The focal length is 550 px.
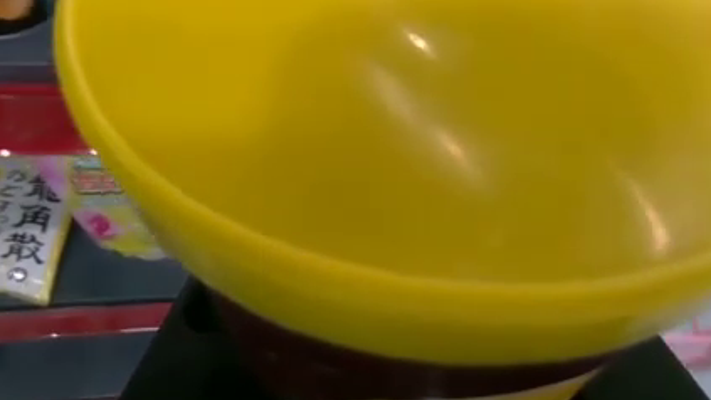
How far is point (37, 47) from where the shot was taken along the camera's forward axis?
263 mm

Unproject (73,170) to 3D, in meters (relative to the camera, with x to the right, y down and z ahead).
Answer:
(-0.278, -0.029, 0.537)

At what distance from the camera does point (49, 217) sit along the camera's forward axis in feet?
2.08

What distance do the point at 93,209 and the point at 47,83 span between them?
34.6 cm

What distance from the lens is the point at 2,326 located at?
620 millimetres

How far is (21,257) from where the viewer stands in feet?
2.00

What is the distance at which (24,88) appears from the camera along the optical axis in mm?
260

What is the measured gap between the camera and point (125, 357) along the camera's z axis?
0.97 meters

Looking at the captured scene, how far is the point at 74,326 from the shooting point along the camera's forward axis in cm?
63.8

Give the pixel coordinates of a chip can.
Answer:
[459, 105]

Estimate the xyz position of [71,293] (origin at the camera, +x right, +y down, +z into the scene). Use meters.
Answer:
(-0.324, 0.107, 0.624)

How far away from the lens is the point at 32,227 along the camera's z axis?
0.62 metres
